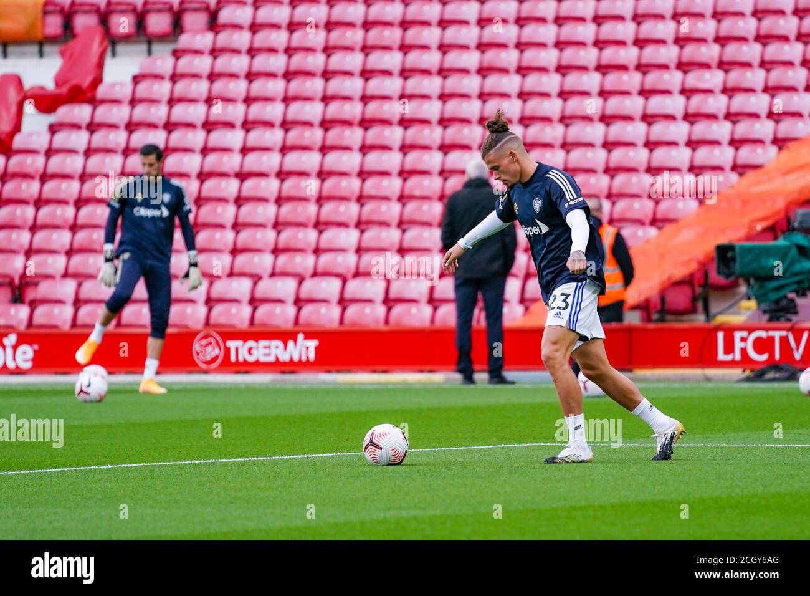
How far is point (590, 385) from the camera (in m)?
13.676
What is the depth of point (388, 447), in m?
7.828
